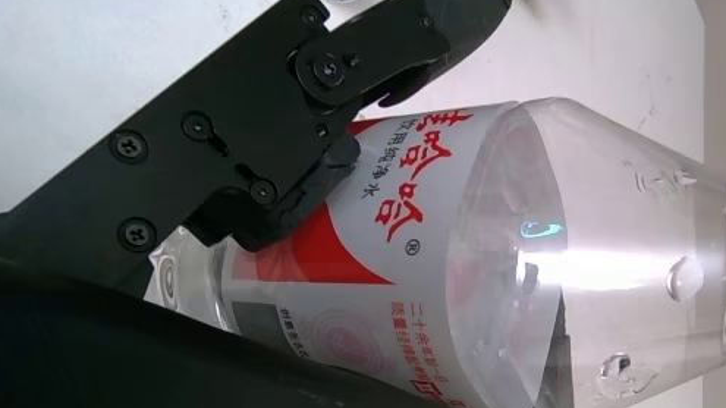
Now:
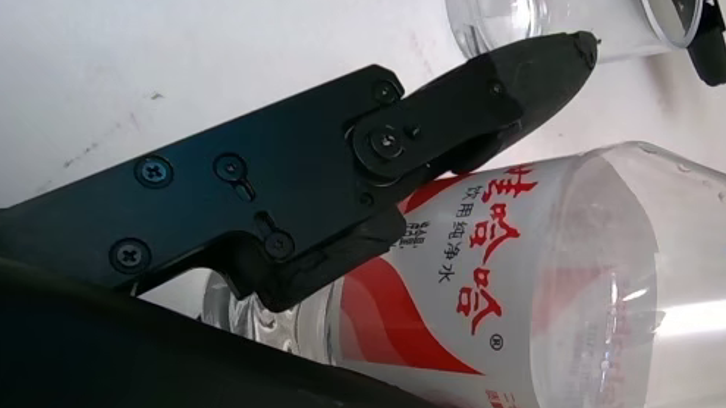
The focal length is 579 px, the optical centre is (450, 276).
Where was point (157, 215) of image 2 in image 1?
on the gripper
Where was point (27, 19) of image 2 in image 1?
out of view
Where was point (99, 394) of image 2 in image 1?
on the gripper
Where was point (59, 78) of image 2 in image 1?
out of view
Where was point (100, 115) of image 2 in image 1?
out of view
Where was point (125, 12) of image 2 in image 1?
out of view
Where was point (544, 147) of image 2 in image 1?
hidden
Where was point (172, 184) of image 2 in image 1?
on the gripper
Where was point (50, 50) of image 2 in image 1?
out of view
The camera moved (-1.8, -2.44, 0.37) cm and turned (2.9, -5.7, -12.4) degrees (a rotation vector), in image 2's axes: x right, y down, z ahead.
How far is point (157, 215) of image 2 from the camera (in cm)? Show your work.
Same point in image 1: it moves with the camera, so can't triangulate
Depth by eye: about 6.6 cm
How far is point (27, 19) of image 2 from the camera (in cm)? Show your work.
Same point in image 1: out of view, so can't triangulate
Depth by eye: about 13.0 cm
